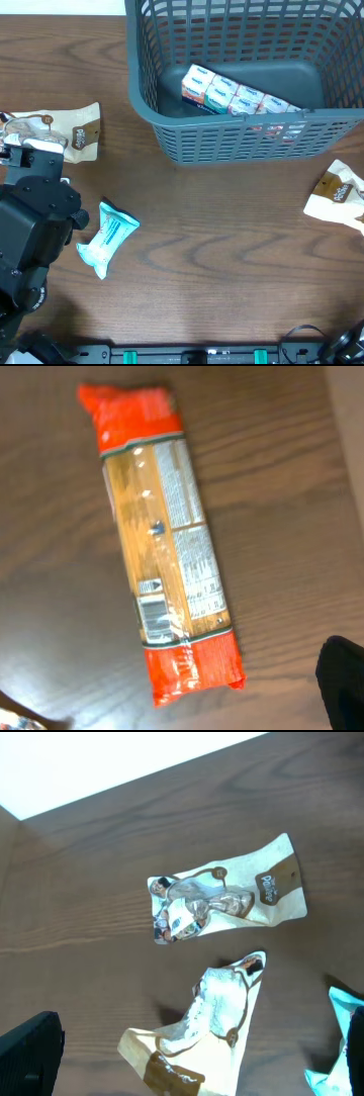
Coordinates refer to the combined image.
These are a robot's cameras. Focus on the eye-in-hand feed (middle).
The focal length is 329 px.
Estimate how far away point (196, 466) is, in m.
0.328
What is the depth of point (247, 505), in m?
0.331
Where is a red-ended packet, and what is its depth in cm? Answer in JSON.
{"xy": [165, 558], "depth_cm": 29.2}
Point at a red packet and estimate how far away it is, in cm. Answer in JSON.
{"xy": [165, 538], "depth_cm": 29.1}
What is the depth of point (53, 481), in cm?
32.0
